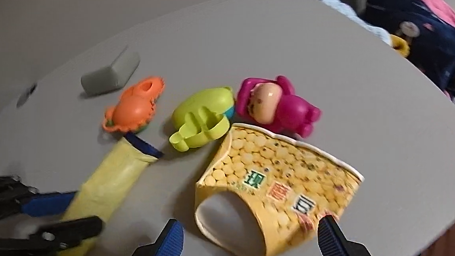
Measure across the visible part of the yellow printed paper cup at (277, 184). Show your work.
Real span ≈ 8.5 cm
Opposite edges: (235, 254), (303, 142)
Span in pixels = √((303 − 235)² + (254 − 142)²) = 131 px
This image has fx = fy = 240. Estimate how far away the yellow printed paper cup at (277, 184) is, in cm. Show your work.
Distance = focal length × real span ÷ span in pixels = 240 × 8.5 ÷ 131 = 15.6 cm
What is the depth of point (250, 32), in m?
0.296
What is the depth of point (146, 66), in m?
0.281
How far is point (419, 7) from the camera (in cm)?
33.8
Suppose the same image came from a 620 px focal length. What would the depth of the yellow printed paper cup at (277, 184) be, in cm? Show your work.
Distance = focal length × real span ÷ span in pixels = 620 × 8.5 ÷ 131 = 40.2 cm
